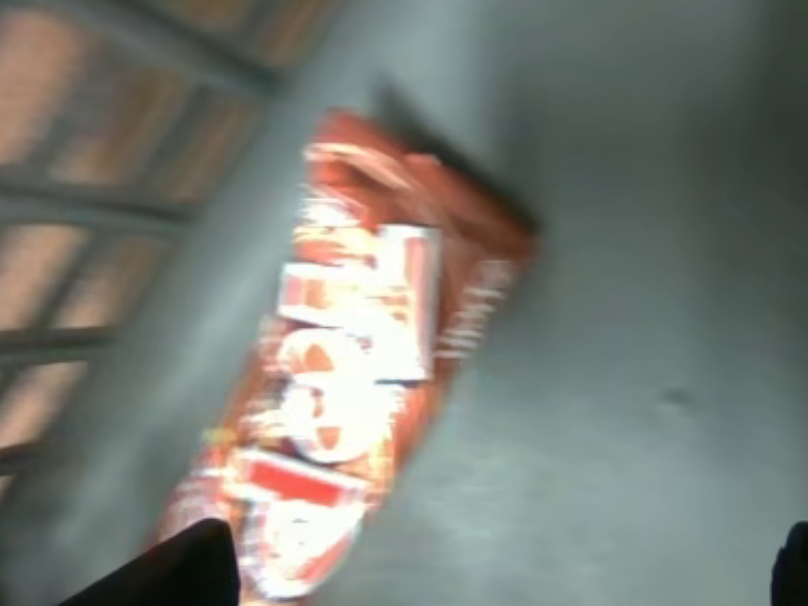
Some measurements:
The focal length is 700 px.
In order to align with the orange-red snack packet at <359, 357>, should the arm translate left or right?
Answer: Left, judging by the image.
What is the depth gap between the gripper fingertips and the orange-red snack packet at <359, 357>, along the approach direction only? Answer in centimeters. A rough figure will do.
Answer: About 6 cm.
